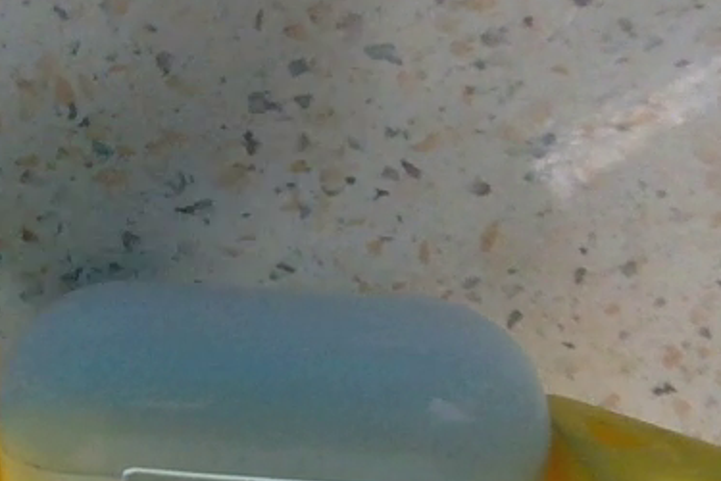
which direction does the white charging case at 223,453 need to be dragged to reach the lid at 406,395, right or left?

right

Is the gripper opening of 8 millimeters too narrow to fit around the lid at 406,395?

yes

